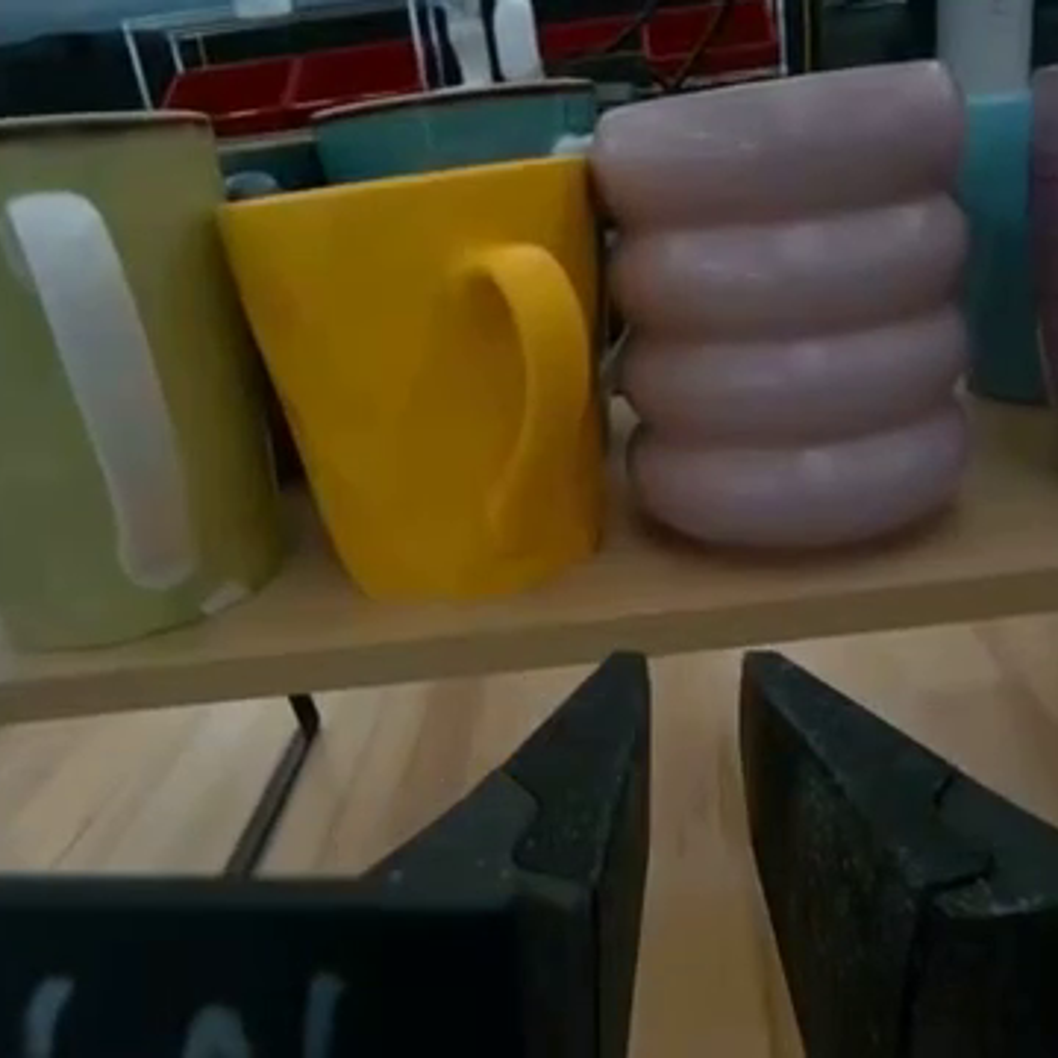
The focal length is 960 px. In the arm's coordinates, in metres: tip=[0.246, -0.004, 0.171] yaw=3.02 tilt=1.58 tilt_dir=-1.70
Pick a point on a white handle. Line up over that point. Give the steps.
White handle: at (60, 233)
Where the gripper would land: below the image
Gap right in the image ≈ -0.117 m
Gap up in the image ≈ 0.102 m
Image right, in the arm's axes = (cos(yaw), sin(yaw)) = (cos(3.02), sin(3.02)) = (-0.993, 0.121)
Image up, in the arm's axes = (-sin(yaw), cos(yaw)) = (-0.121, -0.993)
Move = gap right * image right + gap up * image up = -0.117 * (-0.993, 0.121) + 0.102 * (-0.121, -0.993) = (0.104, -0.115) m
New position = tip + move = (0.246, -0.004) + (0.104, -0.115) = (0.350, -0.119) m
Distance to move = sqrt(0.104^2 + (-0.115)^2) = 0.155 m
Lined up before the move (within 0.02 m)? 0.155 >= 0.02, so no
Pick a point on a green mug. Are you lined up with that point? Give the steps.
Green mug: at (504, 121)
Where the gripper would land: below the image
Gap right in the image ≈ -0.039 m
Gap up in the image ≈ 0.218 m
Image right, in the arm's axes = (cos(yaw), sin(yaw)) = (cos(3.02), sin(3.02)) = (-0.993, 0.121)
Image up, in the arm's axes = (-sin(yaw), cos(yaw)) = (-0.121, -0.993)
Move = gap right * image right + gap up * image up = -0.039 * (-0.993, 0.121) + 0.218 * (-0.121, -0.993) = (0.012, -0.221) m
New position = tip + move = (0.246, -0.004) + (0.012, -0.221) = (0.258, -0.225) m
Distance to move = sqrt(0.012^2 + (-0.221)^2) = 0.221 m
Lined up (within 0.02 m)? 0.221 >= 0.02, so no
